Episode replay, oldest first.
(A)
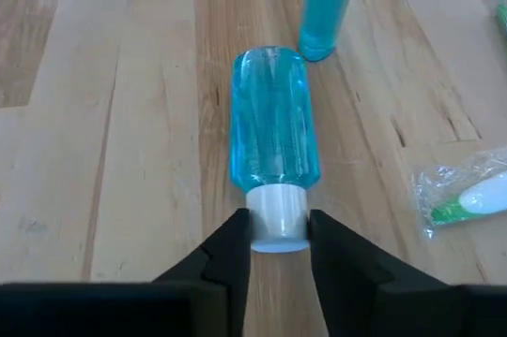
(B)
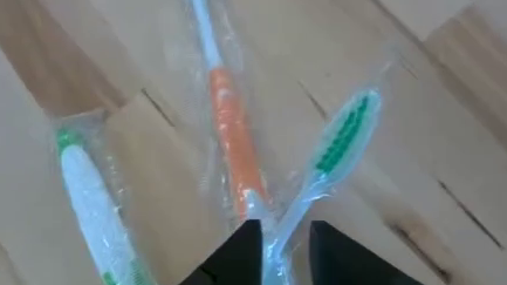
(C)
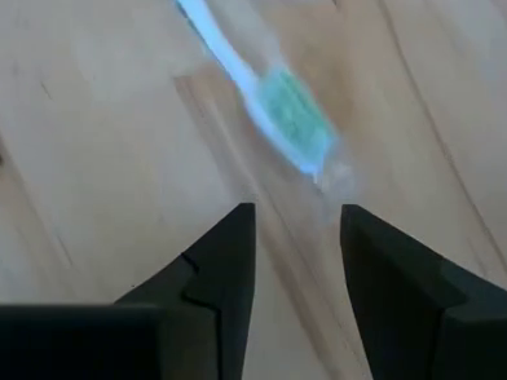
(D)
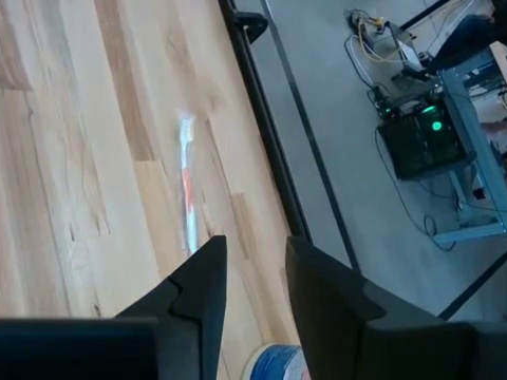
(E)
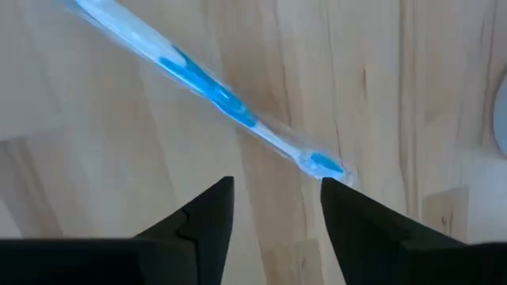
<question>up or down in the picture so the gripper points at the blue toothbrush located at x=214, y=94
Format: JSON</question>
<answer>{"value": "up"}</answer>
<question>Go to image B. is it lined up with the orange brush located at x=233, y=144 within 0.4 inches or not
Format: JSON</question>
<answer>{"value": false}</answer>
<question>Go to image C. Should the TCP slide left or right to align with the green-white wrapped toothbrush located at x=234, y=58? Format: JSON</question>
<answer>{"value": "left"}</answer>
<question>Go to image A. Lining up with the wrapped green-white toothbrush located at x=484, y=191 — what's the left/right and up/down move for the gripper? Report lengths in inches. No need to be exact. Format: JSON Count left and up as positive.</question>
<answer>{"left_in": -3, "up_in": 0}</answer>
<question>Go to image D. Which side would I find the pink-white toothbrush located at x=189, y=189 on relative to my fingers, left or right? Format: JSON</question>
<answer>{"value": "left"}</answer>
